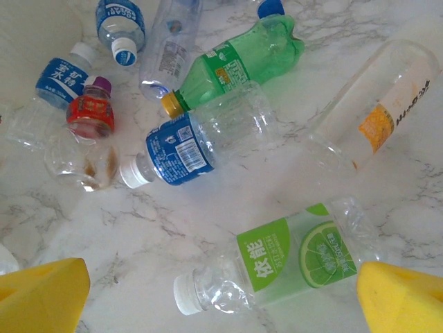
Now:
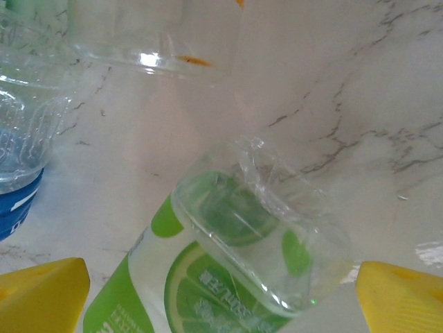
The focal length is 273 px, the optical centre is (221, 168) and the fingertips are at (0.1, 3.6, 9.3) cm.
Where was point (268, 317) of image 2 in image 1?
[349, 261]
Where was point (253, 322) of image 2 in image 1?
[342, 261]
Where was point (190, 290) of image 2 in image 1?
[319, 238]
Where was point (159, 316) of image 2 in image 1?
[295, 245]
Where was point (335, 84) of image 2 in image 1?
[389, 207]
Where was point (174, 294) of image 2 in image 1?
[309, 238]
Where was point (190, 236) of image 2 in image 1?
[330, 218]
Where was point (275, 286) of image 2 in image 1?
[359, 251]
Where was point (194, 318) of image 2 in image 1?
[314, 251]
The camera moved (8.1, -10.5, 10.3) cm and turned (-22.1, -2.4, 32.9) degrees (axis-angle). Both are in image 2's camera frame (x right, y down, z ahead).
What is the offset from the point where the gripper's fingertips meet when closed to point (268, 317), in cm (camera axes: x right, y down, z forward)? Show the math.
Match in image 1: (349, 261)
Lens distortion: small
Without the rotation = (349, 261) rotated by (22.1, 2.4, -32.9) degrees = (363, 70)
Shift in y = 70 - 317 = -247 px
Pixels from centre = 70 - 168 = -98 px
Depth = (focal length * move down - pixels from centre * move ahead) / shift = (273 * (-10.5) - (-98) * 10.3) / (-247) = (-2866.5 - (-1009.4)) / (-247) = -1857.1 / (-247) = 7.5 cm
Right of the camera = (x - centre x) * depth / focal length = (268 - 221) * 7.5 / 273 = 1.3 cm
Down from the camera = (y - centre y) * depth / focal length = (317 - 168) * 7.5 / 273 = 4.1 cm
Offset = (right, down, depth) - fingertips = (1.3, 4.1, 7.5) - (0.1, 3.6, 9.3) = (1.2, 0.5, -1.8) cm
Between the fingers? yes
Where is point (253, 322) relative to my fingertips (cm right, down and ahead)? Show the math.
Match in image 1: (342, 261)
Lens distortion: small
Without the rotation = (342, 261) rotated by (22.1, 2.4, -32.9) degrees = (357, 74)
Shift in y = 74 - 322 = -248 px
Pixels from centre = 74 - 168 = -94 px
Depth = (focal length * move down - pixels from centre * move ahead) / shift = (273 * (-10.5) - (-94) * 10.3) / (-248) = (-2866.5 - (-968.2)) / (-248) = -1898.3 / (-248) = 7.7 cm
Right of the camera = (x - centre x) * depth / focal length = (253 - 221) * 7.7 / 273 = 0.9 cm
Down from the camera = (y - centre y) * depth / focal length = (322 - 168) * 7.7 / 273 = 4.3 cm
Offset = (right, down, depth) - fingertips = (0.9, 4.3, 7.7) - (0.1, 3.6, 9.3) = (0.8, 0.7, -1.6) cm
Between the fingers? yes
